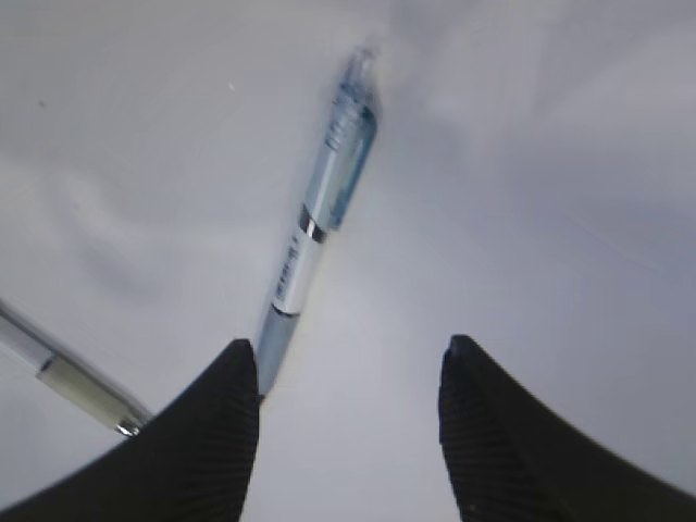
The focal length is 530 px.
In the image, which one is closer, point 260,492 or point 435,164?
point 435,164

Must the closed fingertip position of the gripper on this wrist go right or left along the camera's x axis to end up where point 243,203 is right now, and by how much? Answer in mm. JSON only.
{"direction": "left", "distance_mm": 38}

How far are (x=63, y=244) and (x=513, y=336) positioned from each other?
180mm

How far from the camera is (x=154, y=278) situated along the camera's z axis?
0.706 feet

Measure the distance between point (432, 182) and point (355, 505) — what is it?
15.4 cm

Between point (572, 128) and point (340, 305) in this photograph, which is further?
point (340, 305)

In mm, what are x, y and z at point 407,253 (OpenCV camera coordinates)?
(21, 5, 193)

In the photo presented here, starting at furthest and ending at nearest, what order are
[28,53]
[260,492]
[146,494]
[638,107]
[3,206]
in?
[260,492] → [3,206] → [28,53] → [638,107] → [146,494]

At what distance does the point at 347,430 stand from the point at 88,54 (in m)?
0.175

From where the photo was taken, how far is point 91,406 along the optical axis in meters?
0.234

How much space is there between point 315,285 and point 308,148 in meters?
0.053

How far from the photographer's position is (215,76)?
18.0cm

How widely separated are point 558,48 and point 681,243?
7.6cm

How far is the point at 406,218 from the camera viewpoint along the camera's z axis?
188 mm

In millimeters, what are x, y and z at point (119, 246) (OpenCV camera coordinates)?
(-91, 3, 212)

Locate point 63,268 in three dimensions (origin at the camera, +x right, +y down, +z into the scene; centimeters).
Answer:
(-11.7, 1.2, 22.0)

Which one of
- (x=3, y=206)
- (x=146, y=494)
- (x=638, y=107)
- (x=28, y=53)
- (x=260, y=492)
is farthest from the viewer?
(x=260, y=492)

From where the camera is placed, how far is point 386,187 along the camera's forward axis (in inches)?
7.26

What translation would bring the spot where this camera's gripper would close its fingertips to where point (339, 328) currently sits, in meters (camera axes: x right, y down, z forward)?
(-0.003, 0.010, 0.088)

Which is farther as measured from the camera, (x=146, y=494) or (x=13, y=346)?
(x=13, y=346)

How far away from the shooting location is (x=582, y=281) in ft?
0.609

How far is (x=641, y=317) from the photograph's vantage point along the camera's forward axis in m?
0.187

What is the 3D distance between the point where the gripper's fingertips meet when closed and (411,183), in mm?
79

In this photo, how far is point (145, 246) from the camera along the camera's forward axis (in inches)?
8.27

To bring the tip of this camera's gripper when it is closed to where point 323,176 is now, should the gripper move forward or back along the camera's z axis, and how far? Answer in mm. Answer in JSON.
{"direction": "forward", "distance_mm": 57}

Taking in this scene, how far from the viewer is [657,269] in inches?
7.08

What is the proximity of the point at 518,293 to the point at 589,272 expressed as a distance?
0.025 meters
